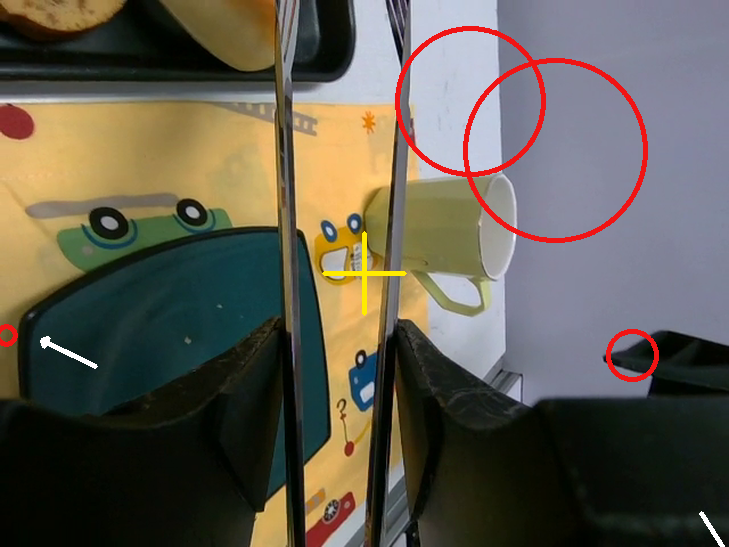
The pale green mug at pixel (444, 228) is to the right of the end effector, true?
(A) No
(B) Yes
B
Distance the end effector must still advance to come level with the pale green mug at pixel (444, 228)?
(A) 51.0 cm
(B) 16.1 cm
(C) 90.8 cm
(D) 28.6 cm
B
